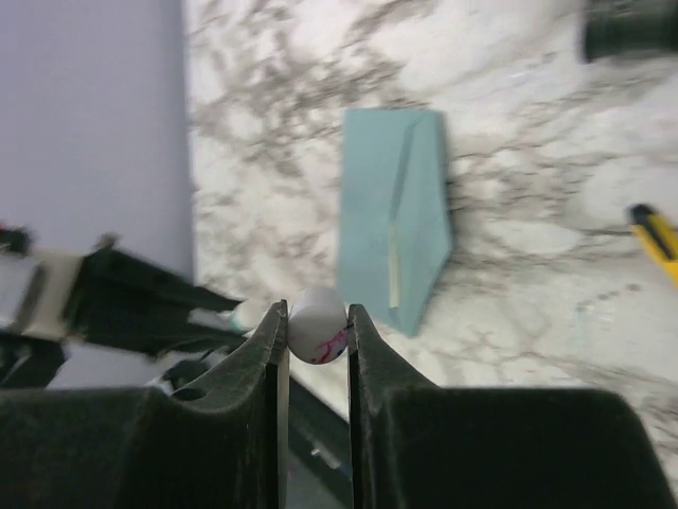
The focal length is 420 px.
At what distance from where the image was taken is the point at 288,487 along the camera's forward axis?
0.300 ft

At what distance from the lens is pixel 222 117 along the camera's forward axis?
26.14 inches

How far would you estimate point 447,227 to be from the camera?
351mm

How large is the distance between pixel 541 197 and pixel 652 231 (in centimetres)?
7.5

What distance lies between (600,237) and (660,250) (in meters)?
0.037

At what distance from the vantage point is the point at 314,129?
0.494m

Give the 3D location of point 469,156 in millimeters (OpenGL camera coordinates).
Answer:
(106, 84, -345)

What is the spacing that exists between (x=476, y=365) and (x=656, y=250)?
0.571 feet

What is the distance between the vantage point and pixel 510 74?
1.013ft

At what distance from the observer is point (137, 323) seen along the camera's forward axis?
0.965 feet

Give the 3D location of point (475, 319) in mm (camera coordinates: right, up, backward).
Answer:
(117, -55, -366)

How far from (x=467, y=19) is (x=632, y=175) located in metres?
0.174

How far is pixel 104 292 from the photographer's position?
0.938 feet

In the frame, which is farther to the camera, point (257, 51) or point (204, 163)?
point (204, 163)

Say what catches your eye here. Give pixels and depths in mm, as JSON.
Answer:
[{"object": "small white cap", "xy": [319, 326], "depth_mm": 127}]

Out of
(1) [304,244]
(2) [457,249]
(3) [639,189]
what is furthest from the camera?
(1) [304,244]

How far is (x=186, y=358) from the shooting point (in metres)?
0.654
